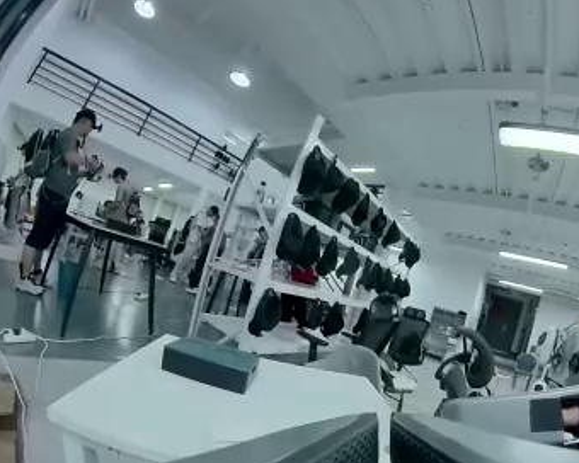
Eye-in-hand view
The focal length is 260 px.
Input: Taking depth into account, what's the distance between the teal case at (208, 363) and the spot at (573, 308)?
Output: 551 cm
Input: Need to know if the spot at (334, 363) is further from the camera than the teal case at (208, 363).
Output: yes
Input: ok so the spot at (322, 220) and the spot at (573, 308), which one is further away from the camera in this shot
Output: the spot at (573, 308)
